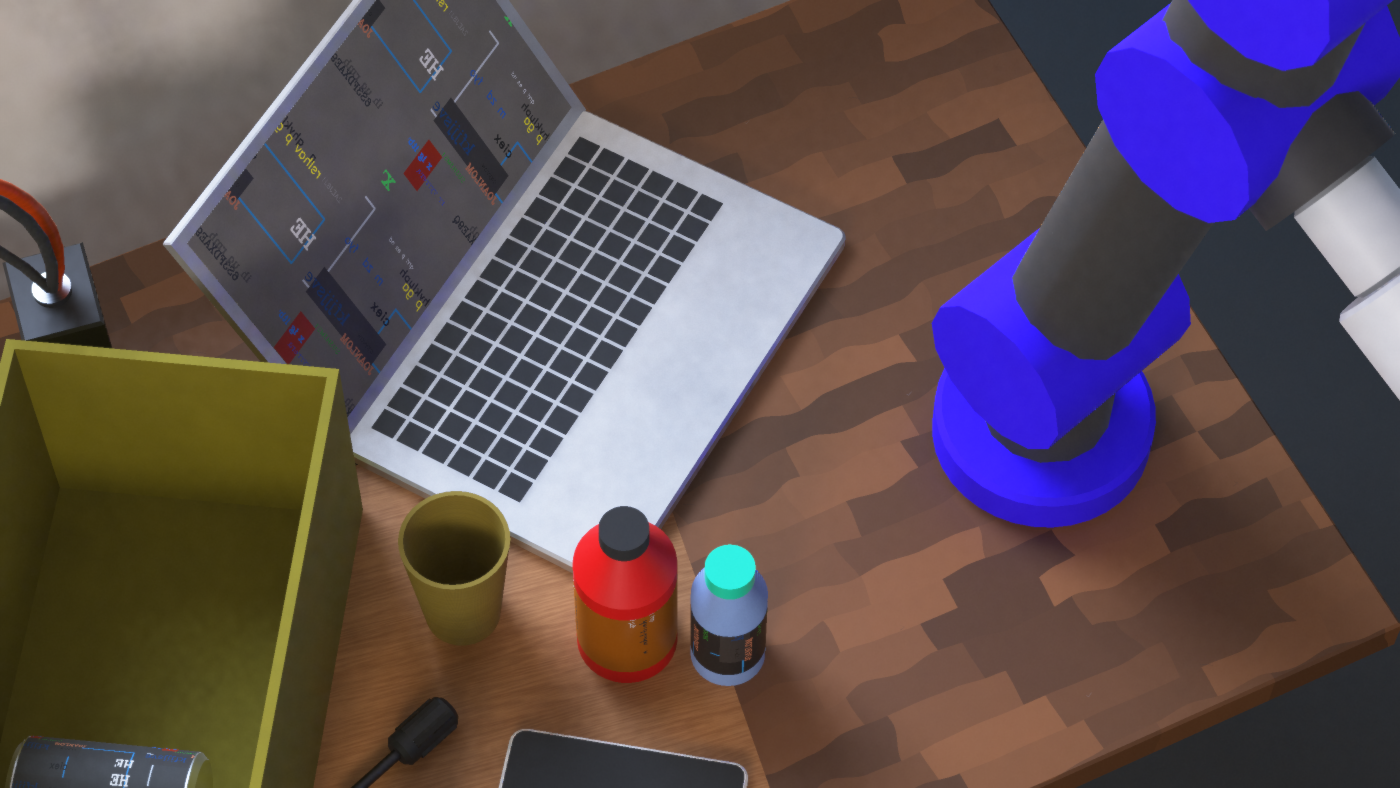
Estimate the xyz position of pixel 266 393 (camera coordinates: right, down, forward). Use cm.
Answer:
(-25.9, 0.0, 196.9)

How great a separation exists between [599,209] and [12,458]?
1.451ft

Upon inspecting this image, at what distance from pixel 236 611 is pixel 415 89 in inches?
14.06

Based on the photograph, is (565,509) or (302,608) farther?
(565,509)

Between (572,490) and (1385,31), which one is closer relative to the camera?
(1385,31)

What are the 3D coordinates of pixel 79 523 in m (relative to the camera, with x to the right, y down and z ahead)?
(-0.393, 0.082, 2.084)

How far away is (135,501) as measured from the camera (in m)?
2.09

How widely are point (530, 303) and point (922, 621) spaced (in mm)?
338

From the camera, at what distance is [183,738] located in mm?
2007

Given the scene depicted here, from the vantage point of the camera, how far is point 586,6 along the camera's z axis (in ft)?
7.89

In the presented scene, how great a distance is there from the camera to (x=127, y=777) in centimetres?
191.3

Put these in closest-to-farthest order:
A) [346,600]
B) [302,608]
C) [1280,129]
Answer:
[1280,129] → [302,608] → [346,600]

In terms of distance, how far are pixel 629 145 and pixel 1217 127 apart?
2.161 feet

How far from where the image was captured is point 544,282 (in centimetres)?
216.9

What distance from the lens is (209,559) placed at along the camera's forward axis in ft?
6.79

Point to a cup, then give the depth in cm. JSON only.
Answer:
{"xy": [457, 556], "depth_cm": 204.3}

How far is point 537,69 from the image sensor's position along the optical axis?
7.242 ft

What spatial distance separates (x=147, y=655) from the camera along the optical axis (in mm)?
2036
